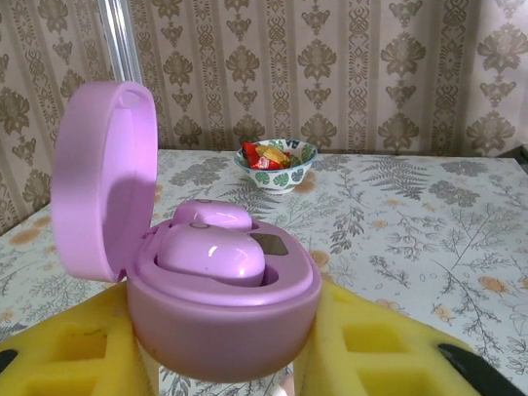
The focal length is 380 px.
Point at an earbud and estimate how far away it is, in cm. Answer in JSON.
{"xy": [198, 248], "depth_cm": 6.9}
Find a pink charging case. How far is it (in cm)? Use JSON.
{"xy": [214, 326], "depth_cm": 5.9}
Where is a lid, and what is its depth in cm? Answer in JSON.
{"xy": [97, 177], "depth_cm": 5.7}
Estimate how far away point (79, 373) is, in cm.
5.6
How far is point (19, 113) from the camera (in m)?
0.596
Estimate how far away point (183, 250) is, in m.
0.070
